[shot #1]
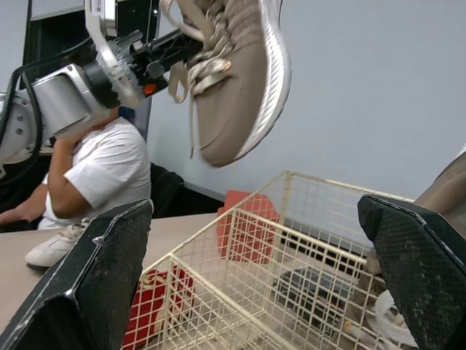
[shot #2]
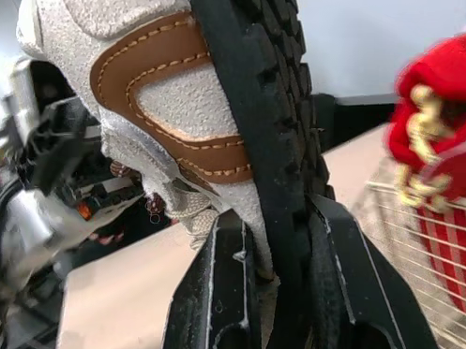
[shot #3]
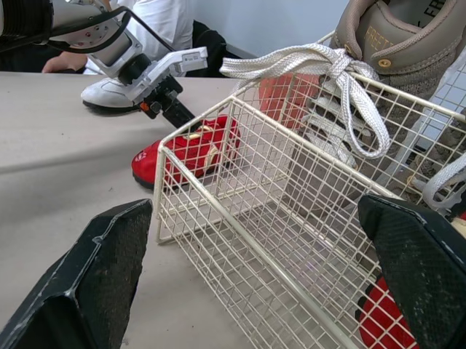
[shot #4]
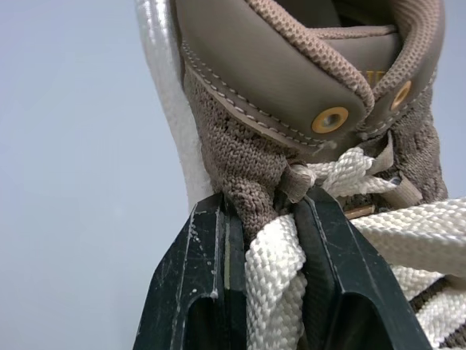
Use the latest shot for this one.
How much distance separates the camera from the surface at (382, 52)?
Looks like 7.9 centimeters.
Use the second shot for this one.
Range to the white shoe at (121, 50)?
Around 7.5 centimeters.
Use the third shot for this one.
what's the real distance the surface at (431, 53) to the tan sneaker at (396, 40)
They're about 2.5 centimeters apart.
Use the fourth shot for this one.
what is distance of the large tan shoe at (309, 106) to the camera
It's about 6.9 centimeters away.
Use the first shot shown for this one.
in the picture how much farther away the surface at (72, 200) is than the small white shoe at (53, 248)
Depth difference is 39.3 centimeters.
